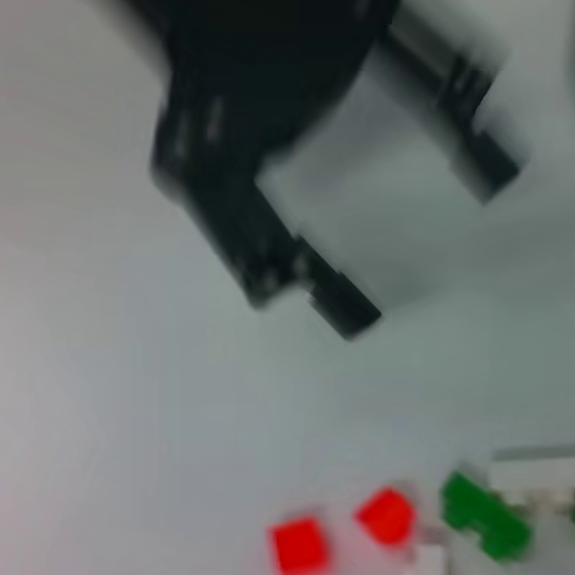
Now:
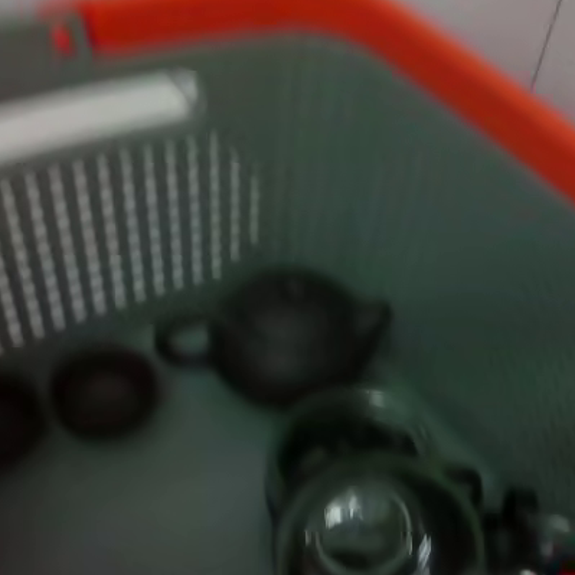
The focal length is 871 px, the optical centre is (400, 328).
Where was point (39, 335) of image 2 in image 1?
out of view
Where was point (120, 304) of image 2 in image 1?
out of view
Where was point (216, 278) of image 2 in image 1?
out of view
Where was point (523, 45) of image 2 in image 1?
out of view
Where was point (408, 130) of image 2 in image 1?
out of view
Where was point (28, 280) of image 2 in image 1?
out of view
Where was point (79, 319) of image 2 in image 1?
out of view
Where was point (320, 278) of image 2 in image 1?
out of view
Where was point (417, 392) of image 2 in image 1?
out of view
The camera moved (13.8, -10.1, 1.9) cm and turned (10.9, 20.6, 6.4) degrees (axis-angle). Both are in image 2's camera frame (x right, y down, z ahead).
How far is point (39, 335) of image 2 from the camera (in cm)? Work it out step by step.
In image 1: out of view, so can't triangulate
Depth by eye ≈ 39.9 cm
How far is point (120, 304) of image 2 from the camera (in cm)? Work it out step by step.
In image 1: out of view, so can't triangulate
Depth by eye ≈ 41.6 cm
